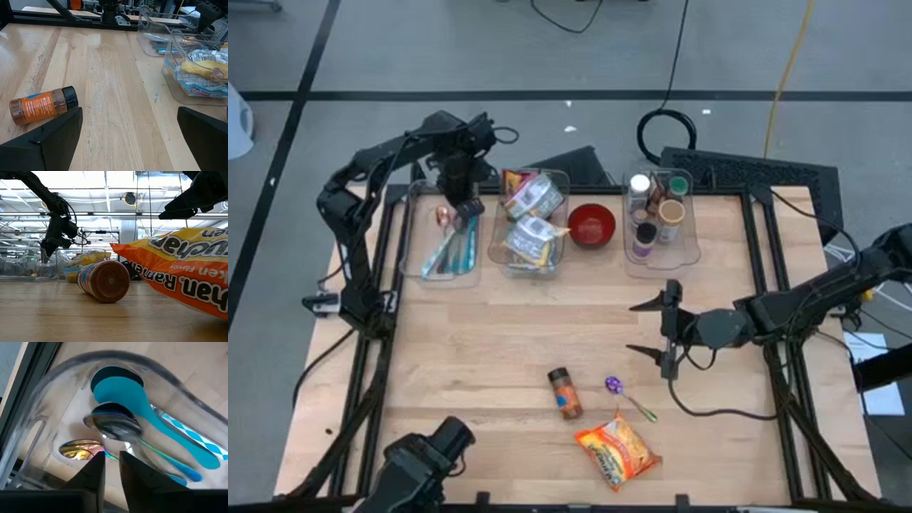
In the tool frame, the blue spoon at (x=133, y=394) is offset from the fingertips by 0.9 inches right, 1.5 inches up and 1.8 inches forward.
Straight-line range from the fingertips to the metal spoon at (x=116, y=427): 1.7 inches.
